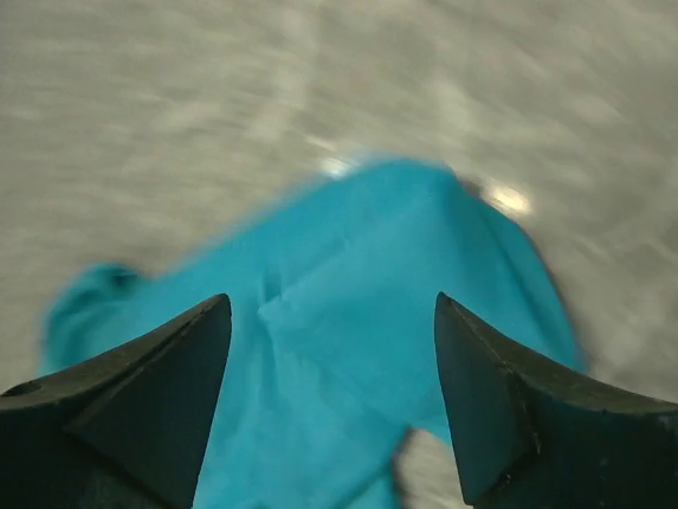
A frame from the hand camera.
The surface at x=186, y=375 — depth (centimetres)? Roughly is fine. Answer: about 11 cm
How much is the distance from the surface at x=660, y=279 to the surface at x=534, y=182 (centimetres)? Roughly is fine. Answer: about 8 cm
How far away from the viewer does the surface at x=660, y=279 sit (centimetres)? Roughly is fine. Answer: about 22 cm
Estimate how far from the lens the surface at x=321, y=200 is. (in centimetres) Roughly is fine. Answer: about 30 cm
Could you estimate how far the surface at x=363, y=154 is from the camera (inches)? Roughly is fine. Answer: about 12 in
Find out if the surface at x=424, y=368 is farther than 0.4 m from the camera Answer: no
